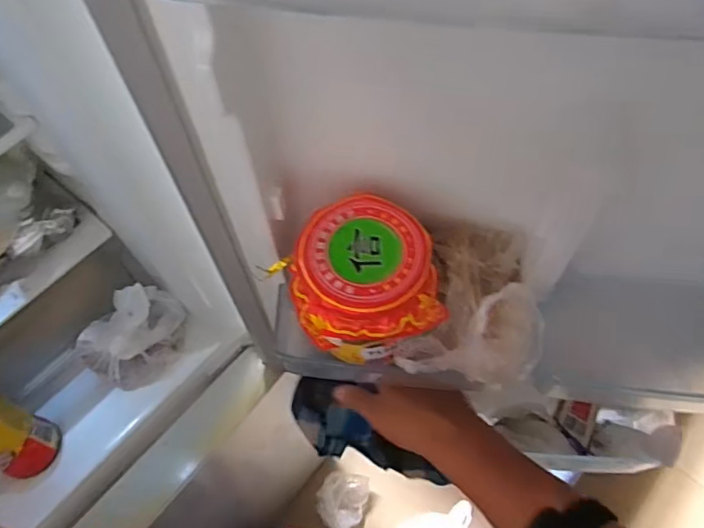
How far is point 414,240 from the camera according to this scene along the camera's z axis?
1.120 ft

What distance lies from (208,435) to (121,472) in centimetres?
11.2

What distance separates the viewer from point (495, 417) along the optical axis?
2.006 feet

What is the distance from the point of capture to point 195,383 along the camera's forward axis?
719mm

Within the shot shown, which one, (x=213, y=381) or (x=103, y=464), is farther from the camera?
(x=213, y=381)

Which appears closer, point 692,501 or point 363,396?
point 363,396

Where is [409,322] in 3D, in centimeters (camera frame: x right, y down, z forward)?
(3.7, 3.8, 34.4)

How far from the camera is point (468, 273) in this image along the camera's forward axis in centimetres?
37.6

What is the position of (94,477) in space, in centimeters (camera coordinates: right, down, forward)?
(-31.1, 25.9, 65.2)

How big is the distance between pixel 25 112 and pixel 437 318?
39.4cm

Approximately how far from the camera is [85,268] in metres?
0.731

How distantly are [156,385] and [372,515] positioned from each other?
2.674 feet

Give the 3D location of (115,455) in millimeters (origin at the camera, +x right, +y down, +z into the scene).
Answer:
(-294, 238, 669)

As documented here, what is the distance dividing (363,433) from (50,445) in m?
0.375

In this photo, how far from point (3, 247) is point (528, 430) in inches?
23.52

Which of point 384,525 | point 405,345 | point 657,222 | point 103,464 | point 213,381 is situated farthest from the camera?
point 384,525

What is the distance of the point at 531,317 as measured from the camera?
1.166 feet

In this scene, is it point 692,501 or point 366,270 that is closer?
point 366,270

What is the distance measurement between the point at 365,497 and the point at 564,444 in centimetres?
83.9

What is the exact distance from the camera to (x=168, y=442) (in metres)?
0.702

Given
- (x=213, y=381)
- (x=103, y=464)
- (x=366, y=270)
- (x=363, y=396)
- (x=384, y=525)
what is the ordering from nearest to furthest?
(x=366, y=270), (x=363, y=396), (x=103, y=464), (x=213, y=381), (x=384, y=525)

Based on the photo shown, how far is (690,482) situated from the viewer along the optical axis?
133.4cm

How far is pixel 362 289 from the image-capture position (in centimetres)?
32.5
